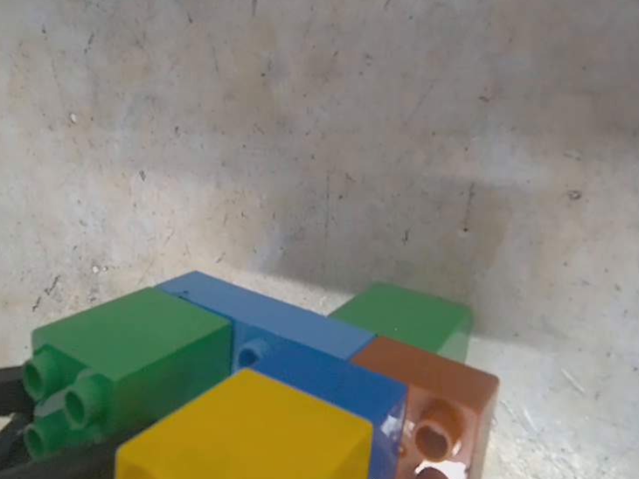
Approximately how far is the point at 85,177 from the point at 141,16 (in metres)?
0.073

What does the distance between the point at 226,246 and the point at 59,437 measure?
111 mm

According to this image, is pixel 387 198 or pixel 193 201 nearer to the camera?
pixel 387 198

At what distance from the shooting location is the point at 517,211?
0.175 m

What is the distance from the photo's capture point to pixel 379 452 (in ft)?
0.394

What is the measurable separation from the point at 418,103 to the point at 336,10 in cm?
3.9

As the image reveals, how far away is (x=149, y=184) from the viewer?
238 mm

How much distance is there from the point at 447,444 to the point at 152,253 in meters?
0.158

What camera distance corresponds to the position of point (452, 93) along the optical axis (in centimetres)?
17.7

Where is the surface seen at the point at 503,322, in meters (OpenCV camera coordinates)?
(0.054, 0.023, 0.183)

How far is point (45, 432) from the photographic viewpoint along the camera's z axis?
120 millimetres

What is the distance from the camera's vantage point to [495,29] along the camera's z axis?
0.168 metres

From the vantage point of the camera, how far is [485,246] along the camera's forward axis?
0.181m

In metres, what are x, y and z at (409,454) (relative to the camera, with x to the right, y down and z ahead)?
(0.018, 0.042, 0.128)

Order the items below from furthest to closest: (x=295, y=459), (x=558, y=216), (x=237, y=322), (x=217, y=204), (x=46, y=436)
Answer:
(x=217, y=204) → (x=558, y=216) → (x=237, y=322) → (x=46, y=436) → (x=295, y=459)

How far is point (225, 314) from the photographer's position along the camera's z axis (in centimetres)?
14.2

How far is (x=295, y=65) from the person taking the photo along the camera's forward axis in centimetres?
19.8

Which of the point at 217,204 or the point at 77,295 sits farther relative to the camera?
the point at 77,295

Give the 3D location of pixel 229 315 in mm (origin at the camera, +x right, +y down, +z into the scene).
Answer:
(-22, 17, 142)

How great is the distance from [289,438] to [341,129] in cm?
11.5

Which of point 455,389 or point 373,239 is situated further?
point 373,239

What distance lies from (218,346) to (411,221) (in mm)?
80

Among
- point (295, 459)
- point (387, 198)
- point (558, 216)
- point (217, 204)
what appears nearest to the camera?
point (295, 459)
